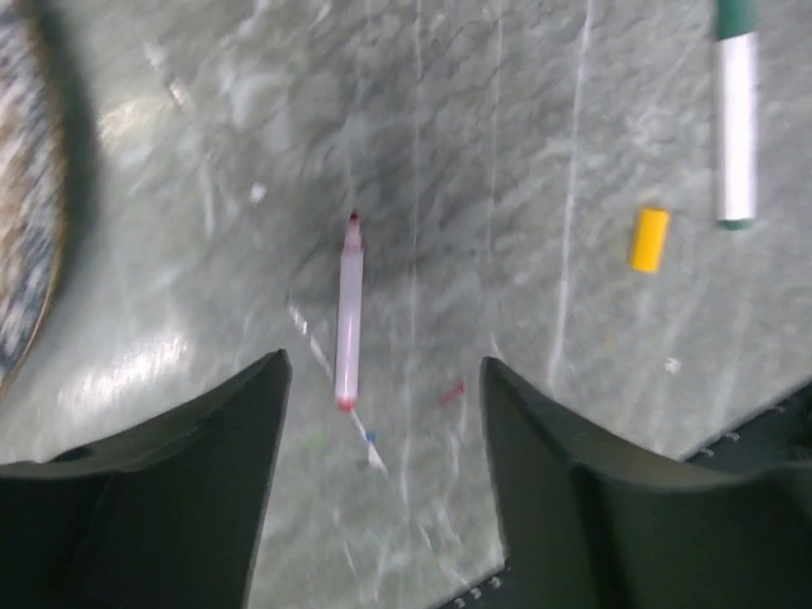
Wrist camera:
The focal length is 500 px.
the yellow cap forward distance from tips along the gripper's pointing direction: 0.105 m.
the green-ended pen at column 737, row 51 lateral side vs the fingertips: Right.
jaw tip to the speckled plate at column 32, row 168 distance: 0.124 m.
